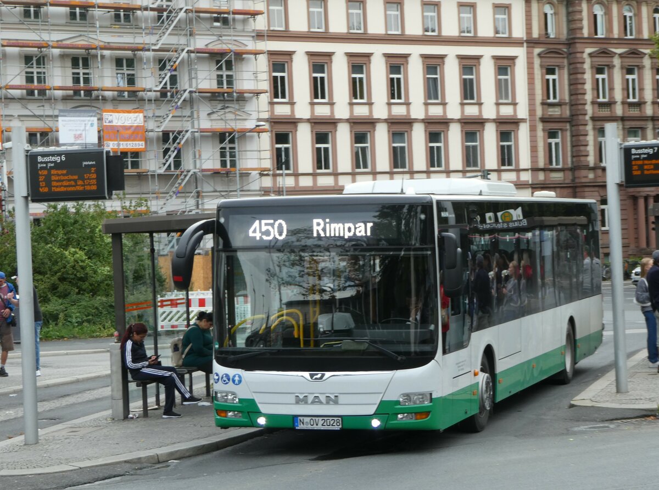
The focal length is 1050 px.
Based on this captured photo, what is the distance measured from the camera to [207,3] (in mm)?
48625

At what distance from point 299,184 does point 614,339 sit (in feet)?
123

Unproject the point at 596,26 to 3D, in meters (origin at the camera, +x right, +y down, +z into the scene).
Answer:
(14.57, -11.90, 57.19)

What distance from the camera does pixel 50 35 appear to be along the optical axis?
148 ft

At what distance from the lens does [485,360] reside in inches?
470

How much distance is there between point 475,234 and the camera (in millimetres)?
11734

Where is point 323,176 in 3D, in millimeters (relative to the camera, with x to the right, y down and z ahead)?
(-281, -3354, 51031)

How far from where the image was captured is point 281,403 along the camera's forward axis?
10.3m

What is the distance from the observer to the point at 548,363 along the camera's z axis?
48.3 feet

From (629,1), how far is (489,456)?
5220 cm

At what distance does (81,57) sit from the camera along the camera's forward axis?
46125 millimetres

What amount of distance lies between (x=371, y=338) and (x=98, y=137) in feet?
123

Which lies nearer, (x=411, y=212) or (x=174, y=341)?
(x=411, y=212)

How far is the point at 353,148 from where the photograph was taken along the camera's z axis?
51438 millimetres

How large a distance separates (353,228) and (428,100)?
43779 millimetres

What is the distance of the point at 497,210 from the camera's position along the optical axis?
12.6m

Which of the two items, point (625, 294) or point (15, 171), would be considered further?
point (625, 294)

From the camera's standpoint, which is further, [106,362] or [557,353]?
[106,362]

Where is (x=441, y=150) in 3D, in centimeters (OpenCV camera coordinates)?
(576, -483, 5381)

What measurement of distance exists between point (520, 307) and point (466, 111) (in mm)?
41881

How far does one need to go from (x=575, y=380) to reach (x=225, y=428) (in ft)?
23.3

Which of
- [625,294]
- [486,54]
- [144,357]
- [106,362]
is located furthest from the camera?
[486,54]

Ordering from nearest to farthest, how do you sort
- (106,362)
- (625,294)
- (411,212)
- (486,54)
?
(411,212) → (106,362) → (625,294) → (486,54)
